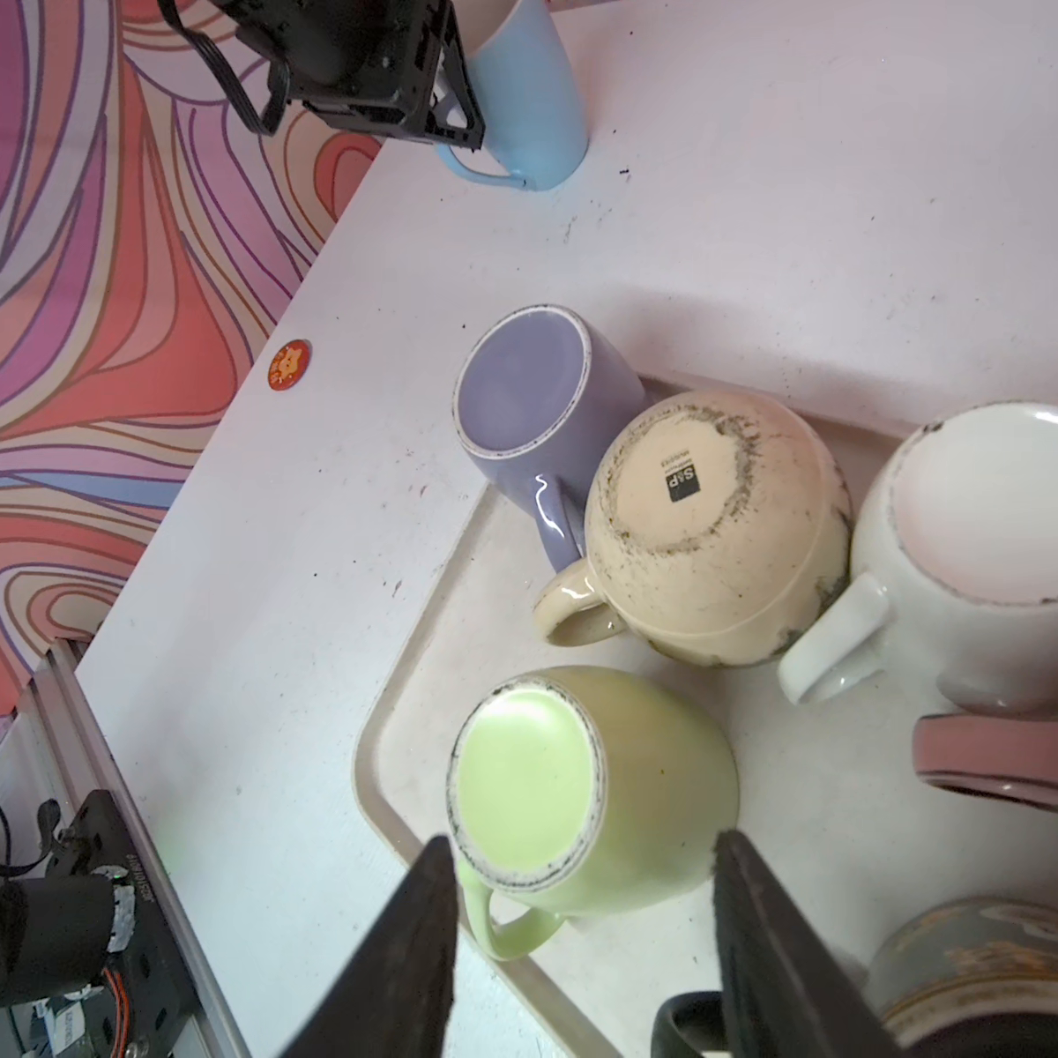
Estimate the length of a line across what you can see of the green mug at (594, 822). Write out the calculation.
True size ≈ 7.9 cm
Edges: (533, 670), (630, 911)
Size in the image = sqrt((630 - 533)^2 + (911 - 670)^2) = 260 px
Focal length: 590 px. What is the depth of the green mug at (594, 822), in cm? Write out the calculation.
Distance from the camera = focal length * true size / size in the image = 590 * 7.9 / 260 = 17.9 cm
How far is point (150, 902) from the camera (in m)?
0.383
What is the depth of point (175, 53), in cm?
51.2
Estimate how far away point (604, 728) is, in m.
0.176
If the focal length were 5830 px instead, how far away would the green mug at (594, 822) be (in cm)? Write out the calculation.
Distance from the camera = focal length * true size / size in the image = 5830 * 7.9 / 260 = 177.1 cm
